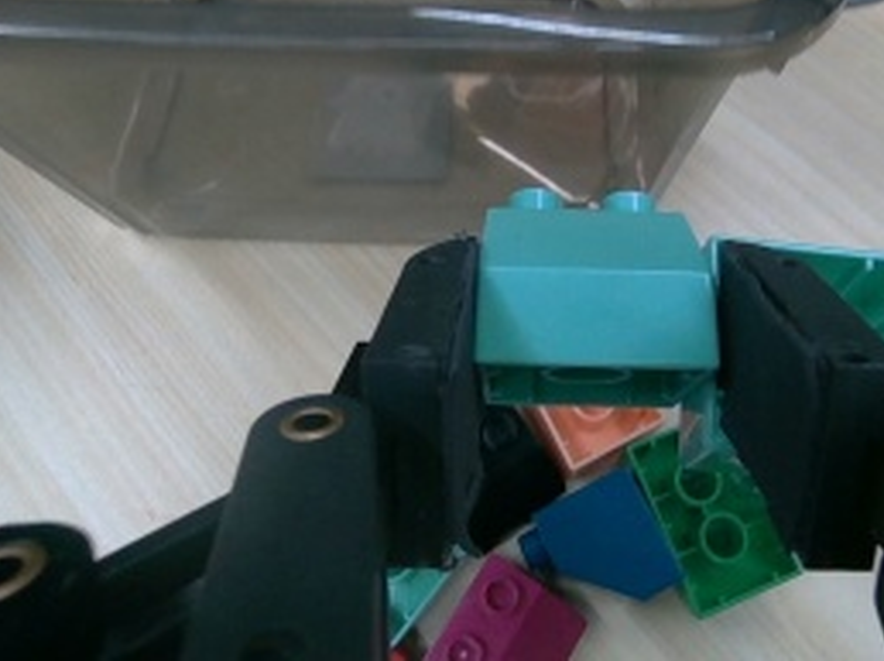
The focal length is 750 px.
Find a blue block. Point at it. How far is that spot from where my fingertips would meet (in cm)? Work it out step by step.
Where the fingertips would meet: pixel (595, 292), depth ≈ 11.2 cm
Blue block: pixel (594, 542), depth ≈ 19.6 cm
Ahead = object depth − fingertip depth = 19.6 − 11.2 = 8.4 cm
Right of the fingertips ≈ 0.6 cm
Down from the fingertips ≈ 7.1 cm
Total distance = √(ahead² + right² + down²) = √(8.4² + 0.6² + 7.1²) = 11.0 cm
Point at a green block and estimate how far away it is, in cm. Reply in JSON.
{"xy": [594, 285], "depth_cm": 9.1}
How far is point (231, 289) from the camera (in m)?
0.25
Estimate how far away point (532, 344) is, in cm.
8.9
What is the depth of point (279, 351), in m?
0.24
